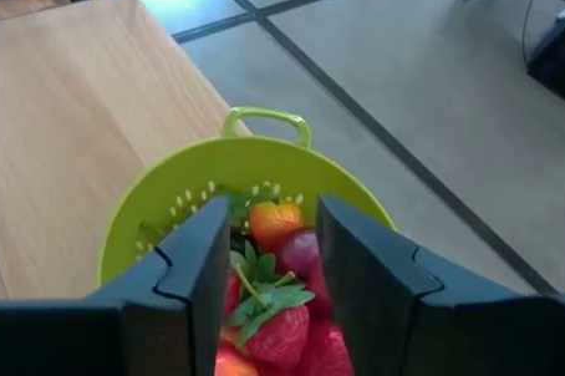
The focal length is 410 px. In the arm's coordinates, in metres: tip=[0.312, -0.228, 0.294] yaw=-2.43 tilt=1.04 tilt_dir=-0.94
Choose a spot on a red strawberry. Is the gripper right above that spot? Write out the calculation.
Red strawberry: pixel (274, 345)
Spot straight below the gripper: (236, 320)
Offset right in the image ~ 0.016 m
Offset up in the image ~ -0.011 m
Image right, in the arm's axes = (cos(yaw), sin(yaw)) = (cos(-2.43), sin(-2.43)) = (-0.757, -0.653)
Image up, in the arm's axes = (-sin(yaw), cos(yaw)) = (0.653, -0.757)
Move = offset right * image right + offset up * image up = 0.016 * (-0.757, -0.653) + (-0.011) * (0.653, -0.757) = (-0.019, -0.002) m
Goal = tip + move = (0.312, -0.228) + (-0.019, -0.002) = (0.293, -0.230) m
Length of the move = sqrt((-0.019)**2 + (-0.002)**2) = 0.019 m
Lined up (within 0.02 m)? 0.019 < 0.02, so yes
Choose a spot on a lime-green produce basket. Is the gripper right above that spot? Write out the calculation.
Lime-green produce basket: pixel (238, 162)
Spot straight below the gripper: (236, 320)
Offset right in the image ~ 0.001 m
Offset up in the image ~ 0.092 m
Image right, in the arm's axes = (cos(yaw), sin(yaw)) = (cos(-2.43), sin(-2.43)) = (-0.757, -0.653)
Image up, in the arm's axes = (-sin(yaw), cos(yaw)) = (0.653, -0.757)
Move = offset right * image right + offset up * image up = 0.001 * (-0.757, -0.653) + 0.092 * (0.653, -0.757) = (0.059, -0.070) m
Goal = tip + move = (0.312, -0.228) + (0.059, -0.070) = (0.371, -0.298) m
Length of the move = sqrt(0.059**2 + (-0.070)**2) = 0.092 m
Lined up (within 0.02 m)? 0.092 >= 0.02, so no
